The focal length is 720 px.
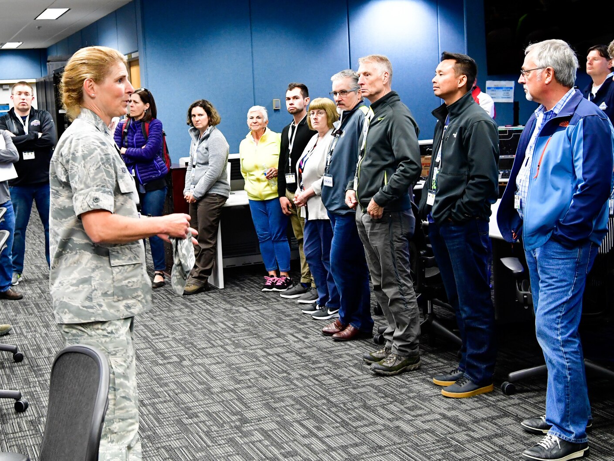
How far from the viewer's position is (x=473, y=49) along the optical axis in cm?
778

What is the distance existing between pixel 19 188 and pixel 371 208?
3363 mm

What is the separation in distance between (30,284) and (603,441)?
15.5 feet

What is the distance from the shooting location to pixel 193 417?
316 cm

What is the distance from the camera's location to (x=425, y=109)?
8773 millimetres

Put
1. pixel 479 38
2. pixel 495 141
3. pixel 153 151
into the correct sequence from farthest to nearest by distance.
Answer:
pixel 479 38
pixel 153 151
pixel 495 141

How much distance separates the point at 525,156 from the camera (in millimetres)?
2817

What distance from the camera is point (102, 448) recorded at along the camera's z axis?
199cm

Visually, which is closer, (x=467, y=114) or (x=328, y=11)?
(x=467, y=114)

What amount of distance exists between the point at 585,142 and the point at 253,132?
126 inches

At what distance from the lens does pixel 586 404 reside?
2659mm

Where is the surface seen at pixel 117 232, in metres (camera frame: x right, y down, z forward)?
(-0.50, 0.01, 1.89)

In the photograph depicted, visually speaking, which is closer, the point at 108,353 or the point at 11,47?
the point at 108,353

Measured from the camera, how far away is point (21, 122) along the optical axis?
221 inches

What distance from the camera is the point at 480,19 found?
306 inches

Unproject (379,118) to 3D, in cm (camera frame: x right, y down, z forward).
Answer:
(35, -55, 354)

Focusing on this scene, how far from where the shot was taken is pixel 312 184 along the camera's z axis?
4.47m

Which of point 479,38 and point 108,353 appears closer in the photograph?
point 108,353

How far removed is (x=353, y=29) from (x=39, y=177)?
4352 millimetres

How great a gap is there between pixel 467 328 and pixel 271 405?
957mm

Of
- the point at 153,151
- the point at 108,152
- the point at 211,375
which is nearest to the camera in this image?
the point at 108,152

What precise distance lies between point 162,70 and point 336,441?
5.79 metres

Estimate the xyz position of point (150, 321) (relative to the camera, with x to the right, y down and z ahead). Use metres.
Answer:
(-1.04, 0.61, 4.75)
